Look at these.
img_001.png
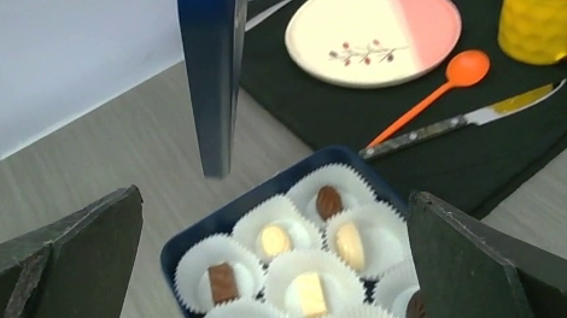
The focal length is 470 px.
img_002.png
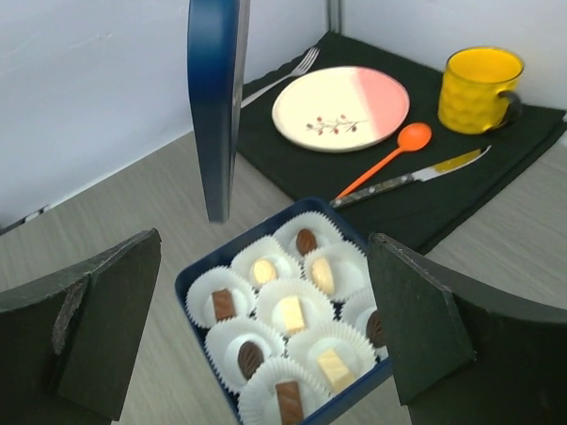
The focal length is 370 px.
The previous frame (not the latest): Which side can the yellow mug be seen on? Right.
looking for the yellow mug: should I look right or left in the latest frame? Right.
